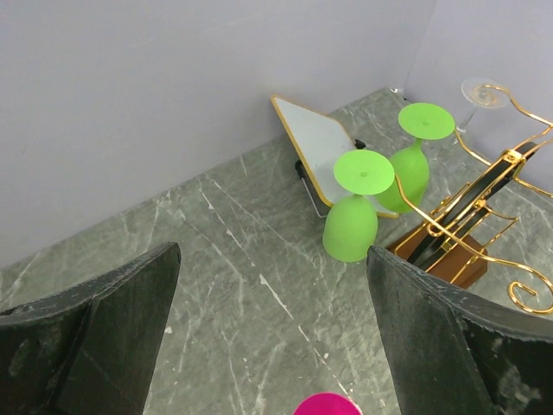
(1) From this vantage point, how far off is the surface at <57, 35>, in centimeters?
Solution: 42 cm.
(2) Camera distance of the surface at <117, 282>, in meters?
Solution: 0.10 m.
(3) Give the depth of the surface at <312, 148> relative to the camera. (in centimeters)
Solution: 63 cm.
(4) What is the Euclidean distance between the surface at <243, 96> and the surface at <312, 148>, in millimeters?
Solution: 172 mm.
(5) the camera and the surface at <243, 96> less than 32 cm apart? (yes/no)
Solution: No.
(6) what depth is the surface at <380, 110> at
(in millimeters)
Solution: 880 mm.
